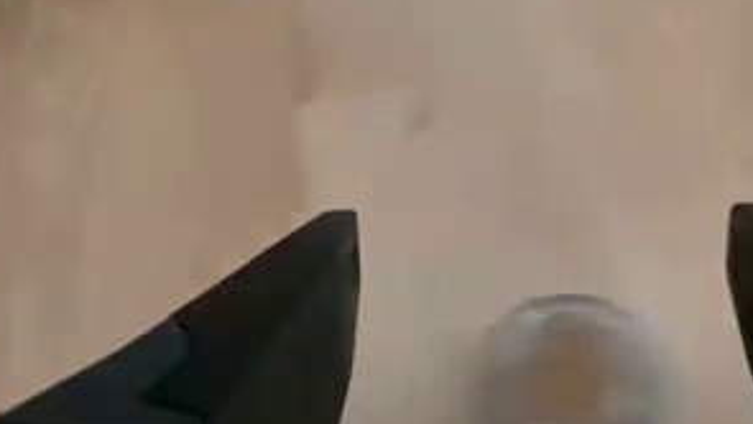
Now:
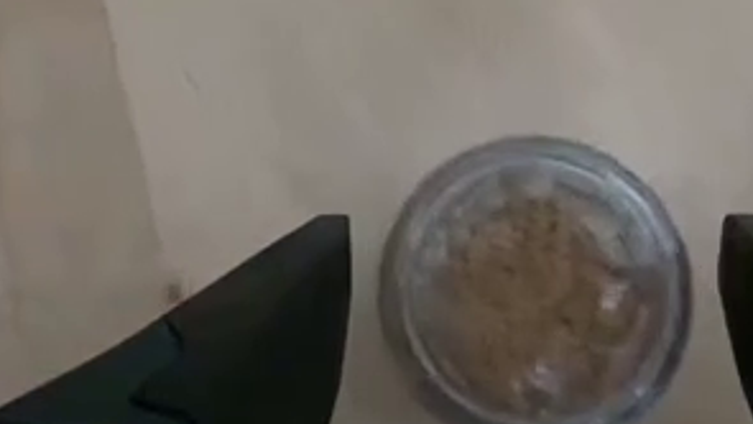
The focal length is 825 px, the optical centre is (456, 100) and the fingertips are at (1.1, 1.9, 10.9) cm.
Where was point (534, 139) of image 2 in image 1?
[578, 296]
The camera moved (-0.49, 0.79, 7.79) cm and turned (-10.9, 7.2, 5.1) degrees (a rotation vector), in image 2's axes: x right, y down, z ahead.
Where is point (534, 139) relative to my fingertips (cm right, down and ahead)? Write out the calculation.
In image 1: (578, 296)
Lens distortion: small
Without the rotation = (578, 296) rotated by (10.9, -7.2, -5.1) degrees = (481, 128)
Shift in x = 481 - 534 = -53 px
Pixels from centre = 481 - 456 = 25 px
Depth = (focal length * move right - pixels from centre * move ahead) / shift = (825 * (-0.49) - 25 * 7.79) / (-53) = (-404.25 - 194.75) / (-53) = -599 / (-53) = 11.3 cm
Right of the camera = (x - centre x) * depth / focal length = (534 - 456) * 11.3 / 825 = 1.1 cm
Down from the camera = (y - centre y) * depth / focal length = (139 - 100) * 11.3 / 825 = 0.5 cm
From the fingertips = (right, down, depth) - fingertips = (1.1, 0.5, 11.3) - (1.1, 1.9, 10.9) = (0.0, -1.4, 0.4) cm
If I closed now, would that point be between the fingertips? maybe
